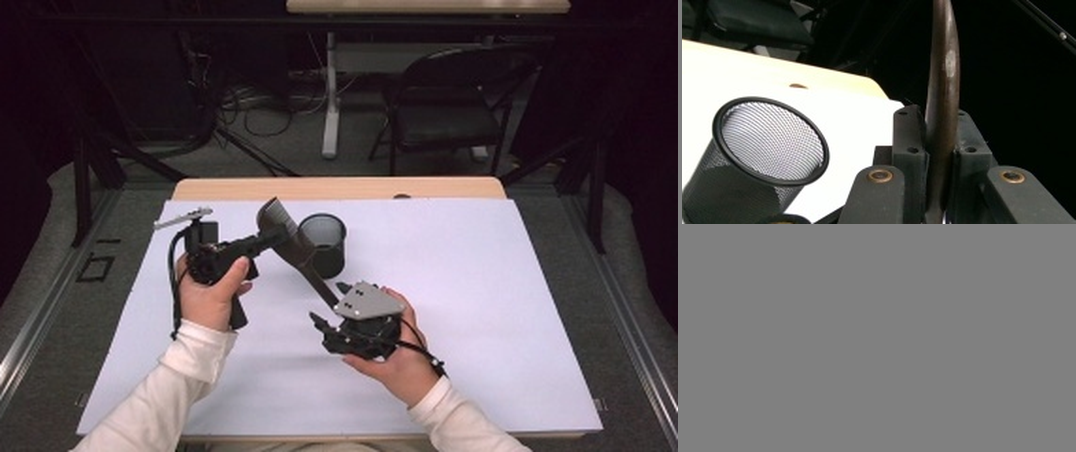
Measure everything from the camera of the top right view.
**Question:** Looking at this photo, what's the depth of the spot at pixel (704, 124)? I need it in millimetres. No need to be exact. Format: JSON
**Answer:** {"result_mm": 337}

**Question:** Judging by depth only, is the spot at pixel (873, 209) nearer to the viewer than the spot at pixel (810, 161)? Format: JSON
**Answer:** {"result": true}

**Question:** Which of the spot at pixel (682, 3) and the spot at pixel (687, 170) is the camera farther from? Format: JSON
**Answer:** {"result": "spot at pixel (682, 3)"}

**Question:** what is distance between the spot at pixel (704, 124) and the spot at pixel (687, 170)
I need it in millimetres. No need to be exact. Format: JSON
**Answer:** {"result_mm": 64}

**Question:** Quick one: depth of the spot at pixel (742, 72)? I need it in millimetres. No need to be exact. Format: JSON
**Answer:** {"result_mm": 467}

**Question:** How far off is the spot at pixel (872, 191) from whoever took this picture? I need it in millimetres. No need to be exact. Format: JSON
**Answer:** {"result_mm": 70}

